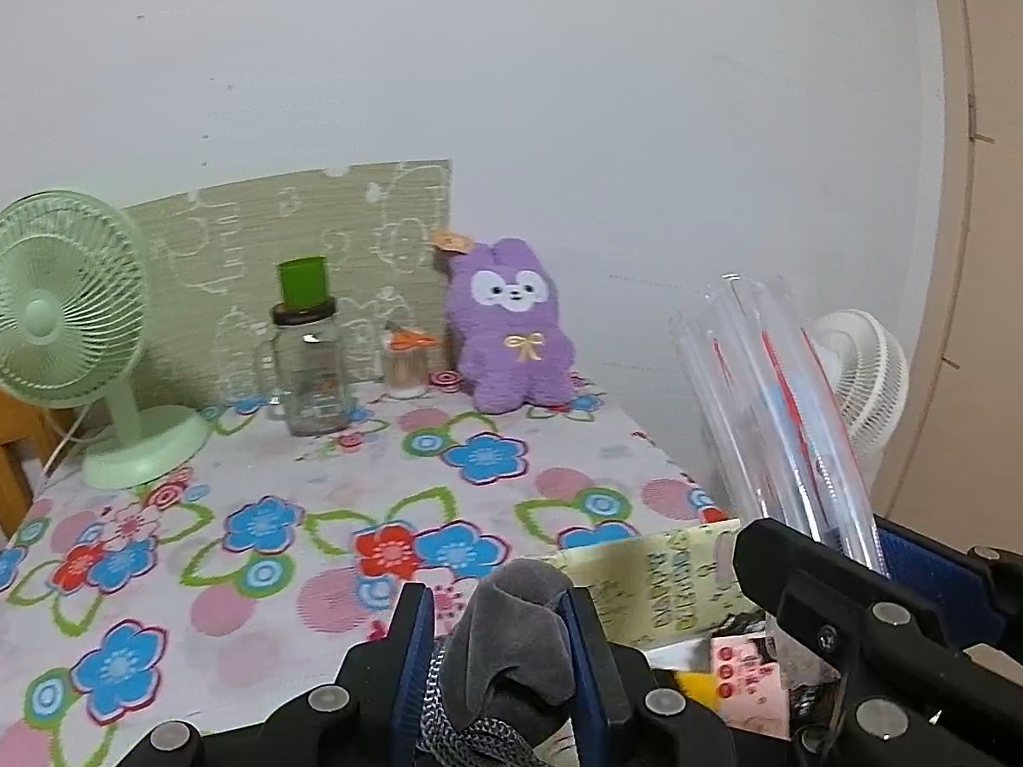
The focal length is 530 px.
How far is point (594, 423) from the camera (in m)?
0.586
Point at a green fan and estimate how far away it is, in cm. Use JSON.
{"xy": [57, 294], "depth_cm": 32.9}
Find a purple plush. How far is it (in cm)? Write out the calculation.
Position in the image: (502, 298)
Endpoints: (460, 338), (558, 315)
Span in the image = sqrt((558 - 460)^2 + (338 - 315)^2) = 101 px
Actual span: about 11.9 cm
Distance = focal length * actual span / span in the image = 530 * 11.9 / 101 = 62.4 cm
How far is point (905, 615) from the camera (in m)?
0.062
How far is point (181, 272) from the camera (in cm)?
55.7
